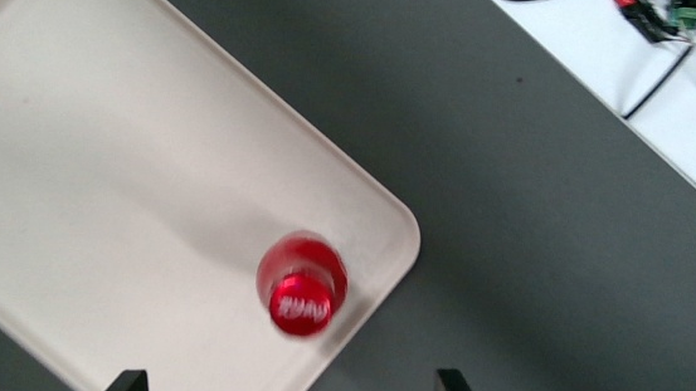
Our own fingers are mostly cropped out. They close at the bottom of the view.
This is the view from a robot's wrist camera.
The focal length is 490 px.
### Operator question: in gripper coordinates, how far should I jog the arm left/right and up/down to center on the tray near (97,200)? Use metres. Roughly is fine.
Left: 0.16 m / up: 0.03 m

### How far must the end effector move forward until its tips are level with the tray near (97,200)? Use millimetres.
225 mm

